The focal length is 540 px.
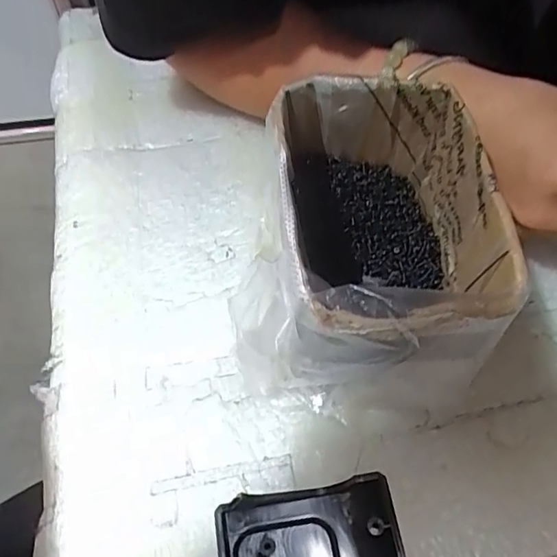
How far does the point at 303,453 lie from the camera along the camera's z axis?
0.789ft

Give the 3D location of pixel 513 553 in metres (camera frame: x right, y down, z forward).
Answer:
(0.094, 0.110, 0.218)

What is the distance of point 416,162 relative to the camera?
0.284 m

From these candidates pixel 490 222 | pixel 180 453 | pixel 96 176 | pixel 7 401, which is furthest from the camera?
pixel 7 401

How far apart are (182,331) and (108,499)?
82 millimetres

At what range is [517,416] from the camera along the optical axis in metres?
0.246

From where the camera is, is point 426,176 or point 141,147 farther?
point 141,147

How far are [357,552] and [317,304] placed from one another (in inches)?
4.04

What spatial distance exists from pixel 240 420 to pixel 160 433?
0.118 ft

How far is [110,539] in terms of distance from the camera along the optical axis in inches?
8.63

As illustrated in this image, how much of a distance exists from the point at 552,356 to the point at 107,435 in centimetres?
21.3

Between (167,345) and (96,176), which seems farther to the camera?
(96,176)

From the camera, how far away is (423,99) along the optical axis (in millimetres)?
258

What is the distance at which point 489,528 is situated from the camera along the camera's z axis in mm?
222

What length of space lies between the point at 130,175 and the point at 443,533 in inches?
9.68

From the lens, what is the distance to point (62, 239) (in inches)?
11.89

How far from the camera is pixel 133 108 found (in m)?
0.360

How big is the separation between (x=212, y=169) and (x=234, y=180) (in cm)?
1.8

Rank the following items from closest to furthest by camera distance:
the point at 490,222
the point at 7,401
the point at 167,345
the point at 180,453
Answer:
the point at 490,222 → the point at 180,453 → the point at 167,345 → the point at 7,401

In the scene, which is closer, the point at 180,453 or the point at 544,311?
the point at 180,453

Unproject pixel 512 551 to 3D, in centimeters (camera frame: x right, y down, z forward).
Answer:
(9.4, 10.9, 21.8)

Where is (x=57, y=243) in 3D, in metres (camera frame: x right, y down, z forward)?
(-0.123, -0.019, 0.303)

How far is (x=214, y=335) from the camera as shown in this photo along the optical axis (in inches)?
10.56
